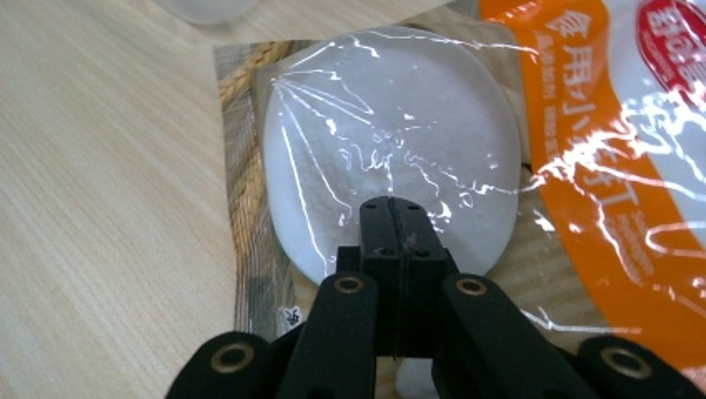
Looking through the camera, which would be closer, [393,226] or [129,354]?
[393,226]

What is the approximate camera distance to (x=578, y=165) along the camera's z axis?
133mm

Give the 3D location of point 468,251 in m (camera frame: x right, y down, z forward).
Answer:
(0.037, 0.017, 0.116)

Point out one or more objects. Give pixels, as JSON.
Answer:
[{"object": "clear packet", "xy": [392, 150]}]

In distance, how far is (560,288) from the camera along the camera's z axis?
0.365 ft

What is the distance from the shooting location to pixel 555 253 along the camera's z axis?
4.69 inches

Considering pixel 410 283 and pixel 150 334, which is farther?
pixel 150 334

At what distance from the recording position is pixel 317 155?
134mm

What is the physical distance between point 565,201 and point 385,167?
6.5cm

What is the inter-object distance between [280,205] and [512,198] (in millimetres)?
80

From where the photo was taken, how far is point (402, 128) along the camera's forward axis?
0.14m

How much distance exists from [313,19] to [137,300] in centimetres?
15.0

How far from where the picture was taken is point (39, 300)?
0.436 feet

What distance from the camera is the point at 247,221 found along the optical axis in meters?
0.14

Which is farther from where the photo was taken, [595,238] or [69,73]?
[69,73]

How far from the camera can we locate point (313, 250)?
0.12 meters

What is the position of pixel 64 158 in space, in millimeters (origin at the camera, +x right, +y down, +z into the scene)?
(-124, -18, 155)

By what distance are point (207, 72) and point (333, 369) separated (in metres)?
0.16
